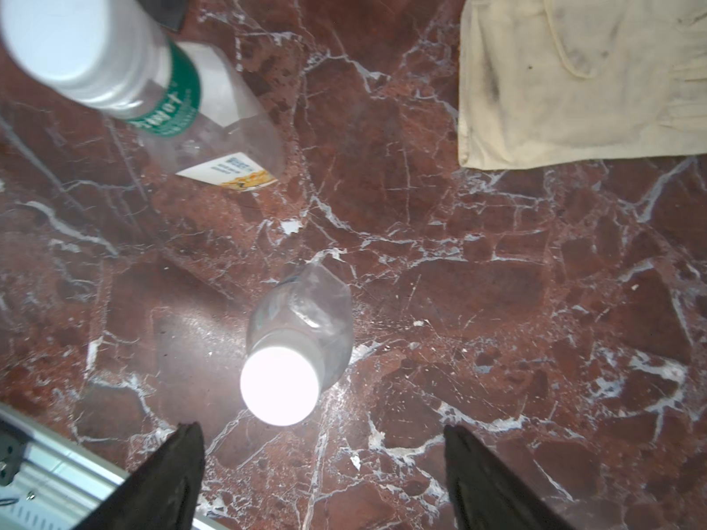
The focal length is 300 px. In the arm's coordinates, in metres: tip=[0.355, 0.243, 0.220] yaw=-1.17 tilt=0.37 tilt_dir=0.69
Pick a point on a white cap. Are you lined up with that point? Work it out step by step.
White cap: pixel (284, 370)
Spot straight below the gripper: (345, 296)
Offset right in the picture: about -0.022 m
Offset up in the picture: about 0.001 m
Picture right, in the arm's axes = (cos(yaw), sin(yaw)) = (cos(-1.17), sin(-1.17)) = (0.390, -0.921)
Picture up, in the arm's axes = (-sin(yaw), cos(yaw)) = (0.921, 0.390)
Move = offset right * picture right + offset up * picture up = -0.022 * (0.390, -0.921) + 0.001 * (0.921, 0.390) = (-0.008, 0.021) m
New position = tip + move = (0.355, 0.243) + (-0.008, 0.021) = (0.347, 0.264) m
Distance to move = sqrt((-0.008)^2 + 0.021^2) = 0.022 m
Lined up (within 0.02 m)? 0.022 >= 0.02, so no
